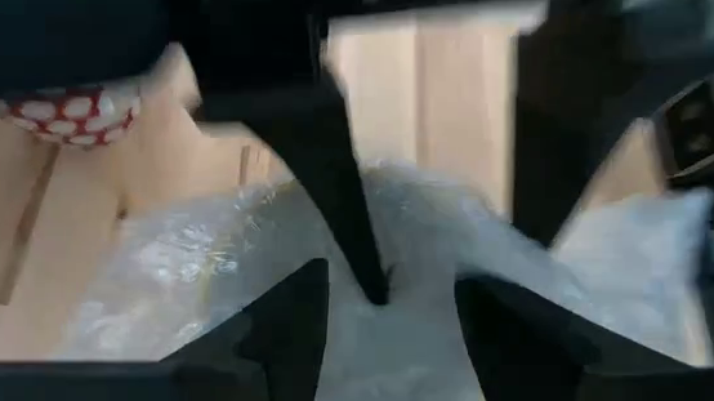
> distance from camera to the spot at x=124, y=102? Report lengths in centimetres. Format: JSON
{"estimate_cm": 23.5}
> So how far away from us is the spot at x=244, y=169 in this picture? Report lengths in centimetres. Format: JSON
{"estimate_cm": 25.9}
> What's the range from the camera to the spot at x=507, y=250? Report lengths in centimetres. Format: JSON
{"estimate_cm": 12.8}
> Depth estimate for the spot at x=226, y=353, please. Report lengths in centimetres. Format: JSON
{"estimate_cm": 6.0}
